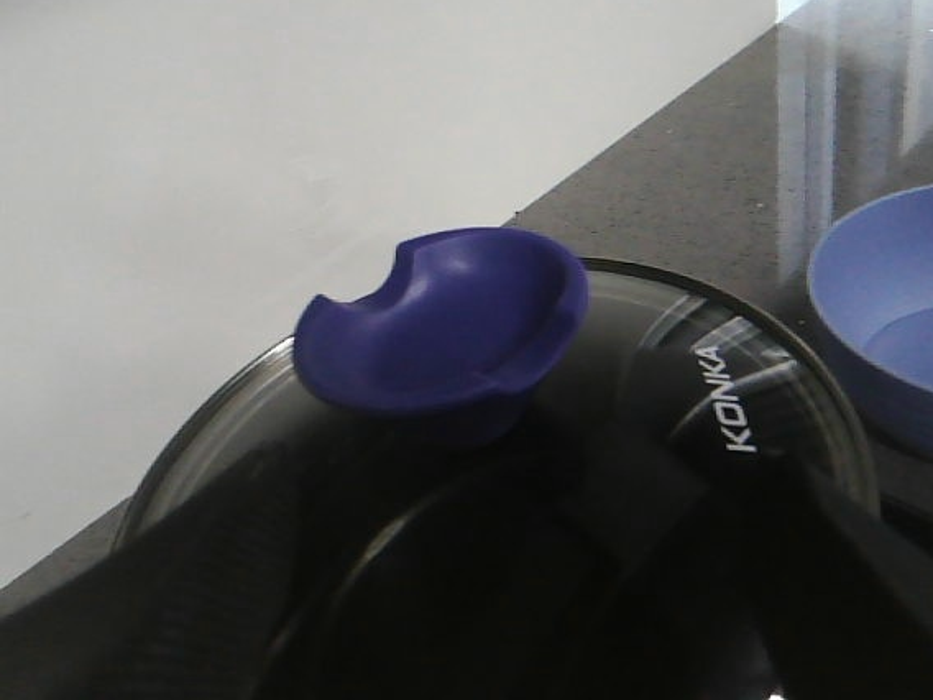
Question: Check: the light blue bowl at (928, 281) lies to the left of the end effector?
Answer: No

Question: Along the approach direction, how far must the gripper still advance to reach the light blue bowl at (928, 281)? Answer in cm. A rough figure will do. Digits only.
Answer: 26

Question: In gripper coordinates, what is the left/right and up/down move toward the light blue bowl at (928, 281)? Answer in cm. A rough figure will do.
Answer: right: 20, down: 7

